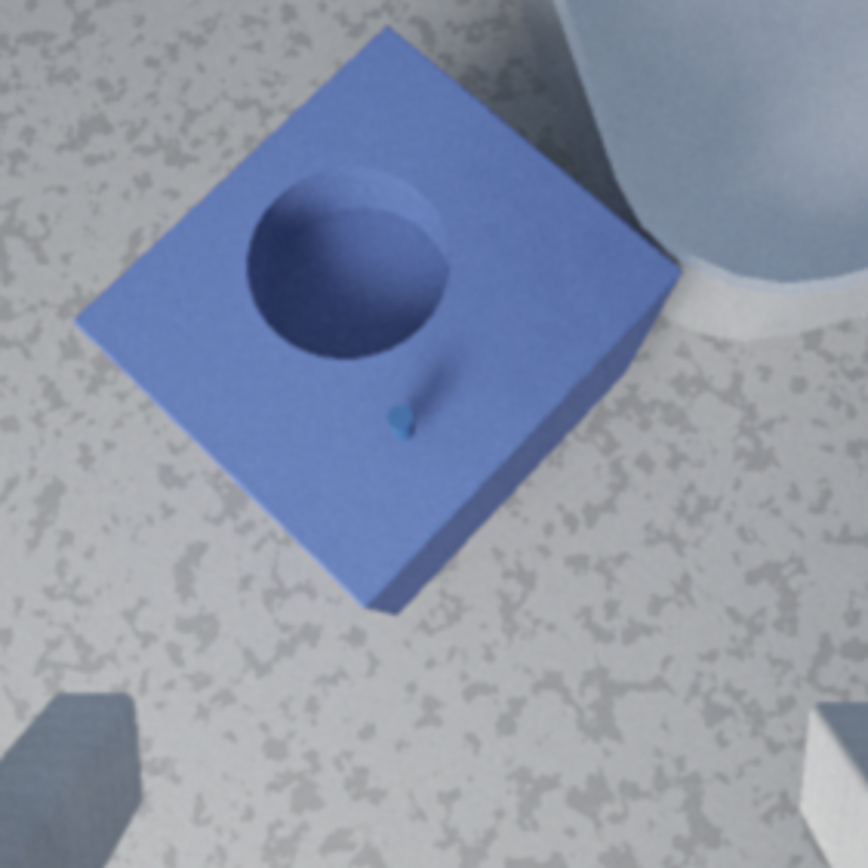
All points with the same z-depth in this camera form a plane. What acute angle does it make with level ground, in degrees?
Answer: 12
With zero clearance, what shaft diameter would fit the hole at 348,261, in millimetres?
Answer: 37
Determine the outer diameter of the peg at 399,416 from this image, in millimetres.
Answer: 4
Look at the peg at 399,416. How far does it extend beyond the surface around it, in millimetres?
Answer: 9
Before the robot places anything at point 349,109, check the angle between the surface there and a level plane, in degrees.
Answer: 0
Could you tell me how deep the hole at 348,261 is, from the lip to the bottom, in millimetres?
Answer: 17
